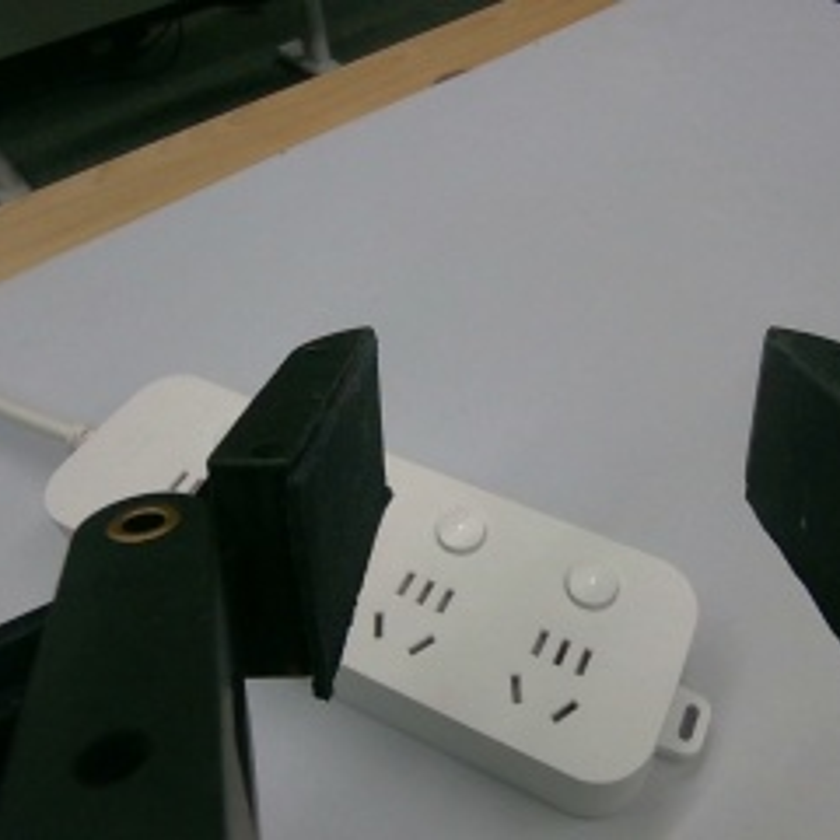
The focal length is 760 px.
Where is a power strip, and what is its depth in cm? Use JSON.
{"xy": [523, 631], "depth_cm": 21.1}
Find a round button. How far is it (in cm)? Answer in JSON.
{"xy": [593, 586], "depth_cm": 21.8}
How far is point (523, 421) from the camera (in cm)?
30.0
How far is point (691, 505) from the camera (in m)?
0.274
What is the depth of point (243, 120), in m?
0.486
